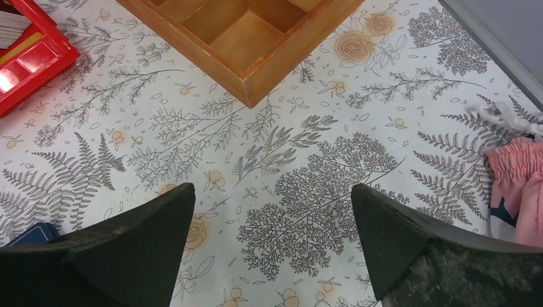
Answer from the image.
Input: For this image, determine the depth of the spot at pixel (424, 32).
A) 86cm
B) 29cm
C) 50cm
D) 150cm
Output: B)
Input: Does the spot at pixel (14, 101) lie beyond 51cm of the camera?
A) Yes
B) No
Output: B)
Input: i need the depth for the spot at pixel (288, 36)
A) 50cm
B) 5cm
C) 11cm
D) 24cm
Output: D)
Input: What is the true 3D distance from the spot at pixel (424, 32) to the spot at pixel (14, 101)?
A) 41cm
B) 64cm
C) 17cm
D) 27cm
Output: A)
